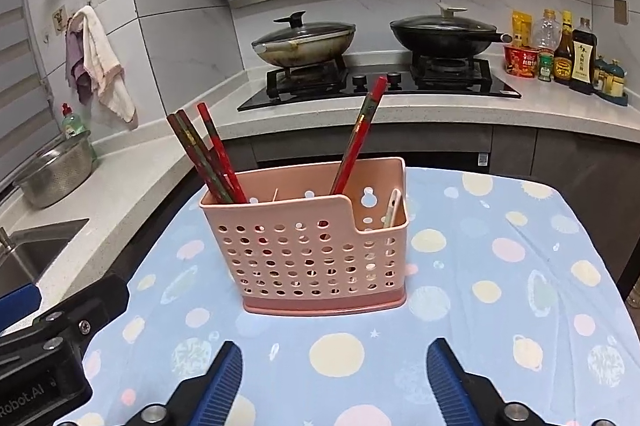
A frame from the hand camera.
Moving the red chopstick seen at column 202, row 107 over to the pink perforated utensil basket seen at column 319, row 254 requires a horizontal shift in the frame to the right.
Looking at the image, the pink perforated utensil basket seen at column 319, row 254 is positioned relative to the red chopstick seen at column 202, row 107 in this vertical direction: down.
